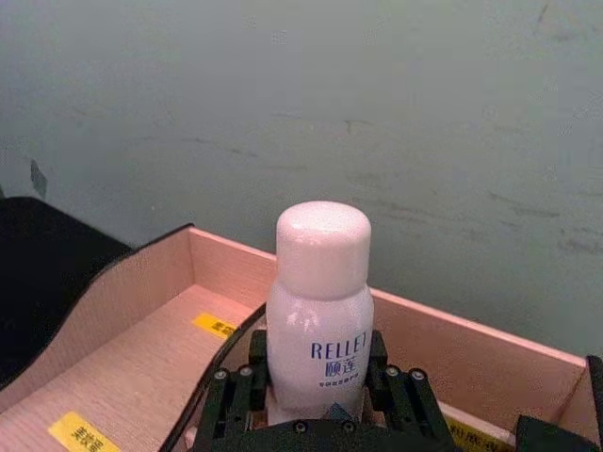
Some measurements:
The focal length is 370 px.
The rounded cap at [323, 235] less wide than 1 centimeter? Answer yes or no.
no
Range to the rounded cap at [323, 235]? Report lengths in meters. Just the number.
0.115
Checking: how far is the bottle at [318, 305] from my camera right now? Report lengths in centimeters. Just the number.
12.2
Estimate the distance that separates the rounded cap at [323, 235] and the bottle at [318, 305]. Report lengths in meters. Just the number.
0.024
